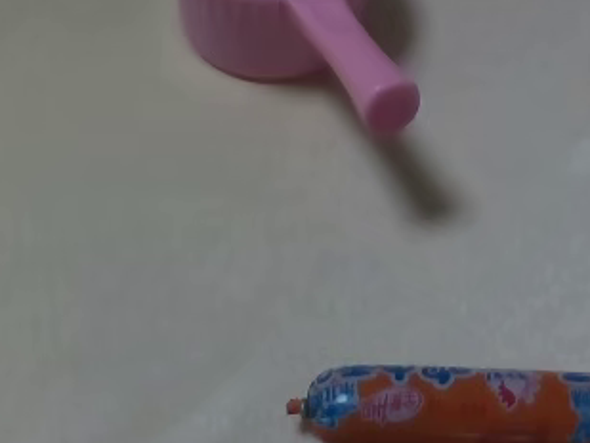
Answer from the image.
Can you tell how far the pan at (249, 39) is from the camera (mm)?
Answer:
approx. 461 mm
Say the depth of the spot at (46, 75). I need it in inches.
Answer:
approx. 19.2 in
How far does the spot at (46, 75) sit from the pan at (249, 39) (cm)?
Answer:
approx. 9.2 cm
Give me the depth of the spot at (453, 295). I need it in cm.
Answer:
approx. 42.8 cm
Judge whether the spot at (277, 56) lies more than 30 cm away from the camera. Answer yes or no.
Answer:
yes
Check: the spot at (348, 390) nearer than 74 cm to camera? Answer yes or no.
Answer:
yes
